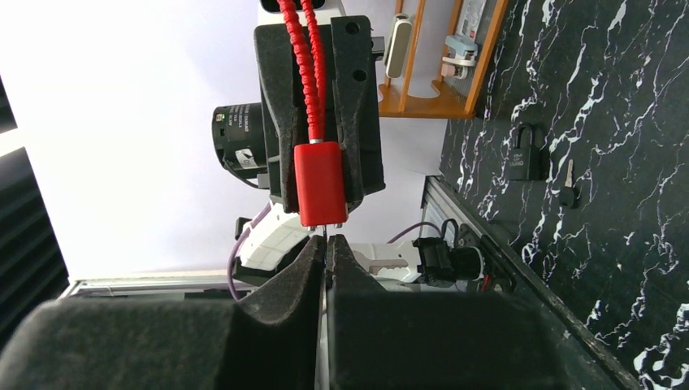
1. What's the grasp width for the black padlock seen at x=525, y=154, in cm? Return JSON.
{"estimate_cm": 3.9}
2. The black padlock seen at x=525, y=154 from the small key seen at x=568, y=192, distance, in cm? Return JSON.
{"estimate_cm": 8.4}
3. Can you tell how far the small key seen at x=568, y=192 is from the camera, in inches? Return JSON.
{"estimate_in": 18.0}
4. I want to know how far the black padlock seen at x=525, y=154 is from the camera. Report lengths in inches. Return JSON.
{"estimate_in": 20.1}
